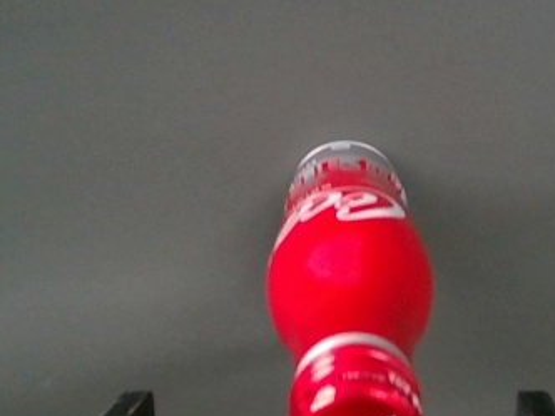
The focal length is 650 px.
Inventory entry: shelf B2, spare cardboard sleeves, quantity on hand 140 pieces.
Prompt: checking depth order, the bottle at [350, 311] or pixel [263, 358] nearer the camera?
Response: The bottle at [350, 311].

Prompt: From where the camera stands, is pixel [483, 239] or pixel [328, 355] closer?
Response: Pixel [328, 355].

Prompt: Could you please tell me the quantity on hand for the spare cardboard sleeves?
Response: 140 pieces

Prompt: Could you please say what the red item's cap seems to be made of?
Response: Metal, by its shiny look

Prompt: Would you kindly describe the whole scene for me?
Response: A shiny red item with white lettering is seen from a steep angle against a plain grey surface. Two small dark shapes, probably the tips of the gripper, show at the bottom edge of the view. Nothing else is visible around it.

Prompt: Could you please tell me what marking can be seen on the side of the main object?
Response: It has white, flowing script lettering on its side.

